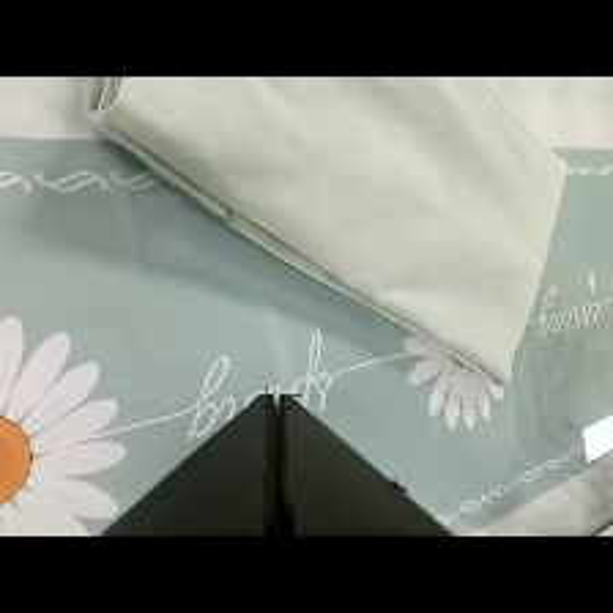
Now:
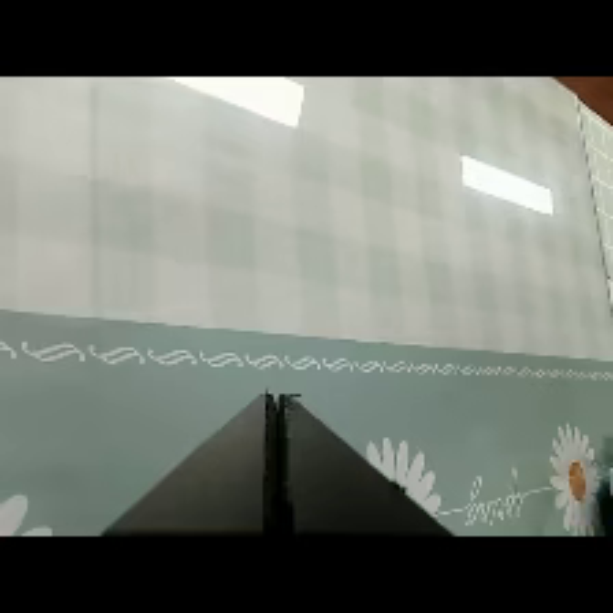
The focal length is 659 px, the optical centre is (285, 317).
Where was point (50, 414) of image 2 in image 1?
[79, 248]
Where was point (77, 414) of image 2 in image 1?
[109, 246]
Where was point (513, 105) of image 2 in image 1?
out of view
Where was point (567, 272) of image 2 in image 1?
out of view
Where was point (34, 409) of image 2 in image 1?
[61, 243]
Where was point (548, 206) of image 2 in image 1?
out of view
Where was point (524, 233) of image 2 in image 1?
out of view
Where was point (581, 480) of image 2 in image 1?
out of view
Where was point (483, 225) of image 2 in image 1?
out of view
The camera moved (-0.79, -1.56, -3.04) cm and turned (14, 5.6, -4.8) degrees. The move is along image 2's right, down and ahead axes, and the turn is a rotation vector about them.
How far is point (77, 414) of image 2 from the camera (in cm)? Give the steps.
Same point in image 1: (109, 246)
Lens distortion: small
Corrected for the turn = (109, 246) rotated by (-14, -5.6, 4.8) degrees = (38, 390)
Disparity in x = 38 − 77 = -39 px
Pixels from centre = 38 − 285 = -247 px
Depth = (focal length × move right − pixels from centre × move ahead) ÷ disparity = (659 × (-0.79) − (-247) × (-3.04)) ÷ (-39) = (-520.61 − 750.88) ÷ (-39) = -1271.49 ÷ (-39) = 32.6 cm
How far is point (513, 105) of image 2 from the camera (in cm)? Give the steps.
Same point in image 1: out of view, so can't triangulate
Depth by eye ≈ 74.7 cm
